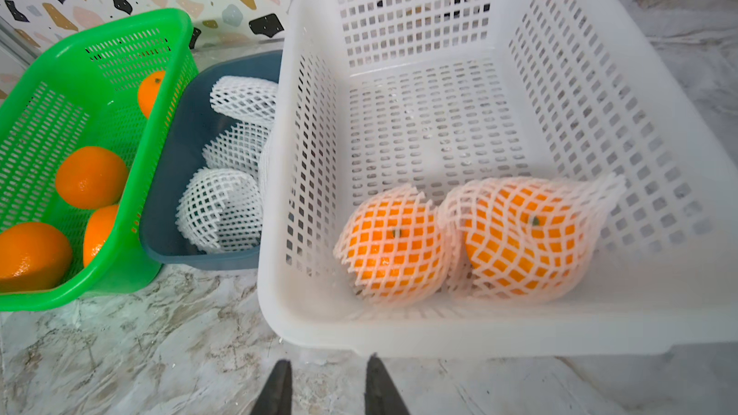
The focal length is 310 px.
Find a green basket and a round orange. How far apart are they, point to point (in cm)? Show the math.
Green basket: at (70, 106), depth ≈ 47.1 cm
Round orange: at (27, 261), depth ≈ 32.9 cm
Gap in the image plane ≈ 20.7 cm
Depth gap = 47.1 − 32.9 = 14.2 cm
Total distance = √(gap in the image plane² + depth gap²) = √(20.7² + 14.2²) = 25.1 cm
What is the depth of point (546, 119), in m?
0.285
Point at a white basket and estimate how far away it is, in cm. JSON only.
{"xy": [470, 62], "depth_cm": 36.8}
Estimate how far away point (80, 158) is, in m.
0.370
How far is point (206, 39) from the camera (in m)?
0.559
